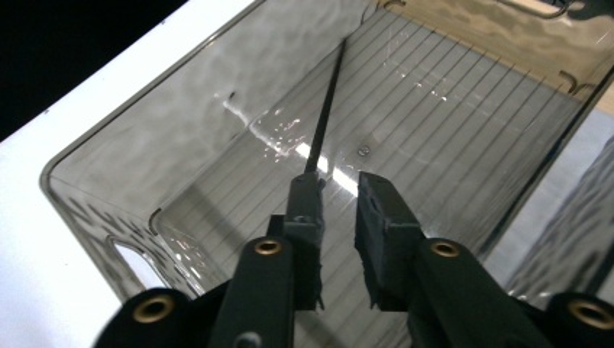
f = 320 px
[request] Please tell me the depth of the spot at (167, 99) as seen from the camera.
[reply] About 16.2 cm.
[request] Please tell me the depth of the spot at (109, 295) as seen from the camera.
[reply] About 18.9 cm.
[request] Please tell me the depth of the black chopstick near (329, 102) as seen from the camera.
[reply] About 22.1 cm.
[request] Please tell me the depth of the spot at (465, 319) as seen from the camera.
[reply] About 5.1 cm.
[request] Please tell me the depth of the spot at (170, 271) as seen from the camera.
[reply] About 17.2 cm.
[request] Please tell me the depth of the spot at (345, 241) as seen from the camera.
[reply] About 18.2 cm.
